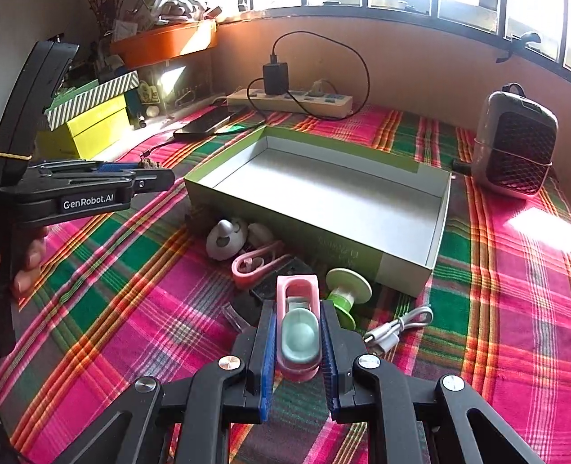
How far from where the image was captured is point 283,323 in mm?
102

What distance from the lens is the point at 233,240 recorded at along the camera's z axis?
22.0cm

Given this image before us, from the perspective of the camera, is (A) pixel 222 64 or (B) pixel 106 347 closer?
(B) pixel 106 347

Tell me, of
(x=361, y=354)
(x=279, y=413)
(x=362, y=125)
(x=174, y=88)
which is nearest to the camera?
(x=361, y=354)

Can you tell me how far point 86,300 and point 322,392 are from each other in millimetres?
218

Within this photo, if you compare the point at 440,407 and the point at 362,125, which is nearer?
the point at 440,407

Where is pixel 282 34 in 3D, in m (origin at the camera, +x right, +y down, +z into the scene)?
(-0.011, -0.453, 0.516)

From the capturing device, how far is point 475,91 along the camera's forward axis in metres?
0.394

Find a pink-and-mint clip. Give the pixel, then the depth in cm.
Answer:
(298, 329), 10.0 cm

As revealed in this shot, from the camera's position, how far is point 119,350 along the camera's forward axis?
16.9cm

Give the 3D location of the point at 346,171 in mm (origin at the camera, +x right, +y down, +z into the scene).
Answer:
(72, -72, 318)

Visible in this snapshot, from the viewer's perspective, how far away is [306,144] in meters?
0.334

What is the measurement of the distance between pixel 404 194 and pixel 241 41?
22.53 inches

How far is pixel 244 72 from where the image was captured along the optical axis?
0.618 metres

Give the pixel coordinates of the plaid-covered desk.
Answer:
[522, 343]

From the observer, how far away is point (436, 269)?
208 millimetres

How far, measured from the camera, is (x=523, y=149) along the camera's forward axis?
0.229m

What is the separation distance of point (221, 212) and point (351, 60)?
1.506ft

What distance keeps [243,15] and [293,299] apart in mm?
705
